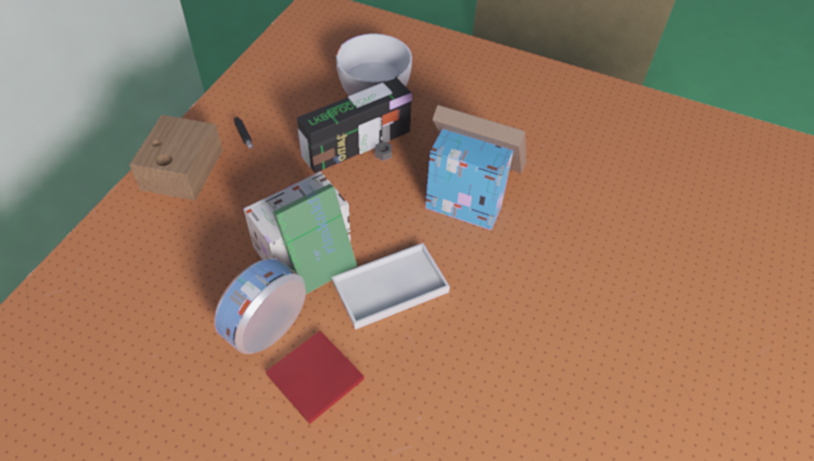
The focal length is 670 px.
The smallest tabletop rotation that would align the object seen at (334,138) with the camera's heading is 55°.
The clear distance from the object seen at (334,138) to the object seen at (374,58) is 0.022 meters.
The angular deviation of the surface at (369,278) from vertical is 90°.
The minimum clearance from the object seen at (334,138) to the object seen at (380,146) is 0.004 meters.
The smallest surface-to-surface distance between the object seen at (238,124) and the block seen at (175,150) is 0.025 meters.
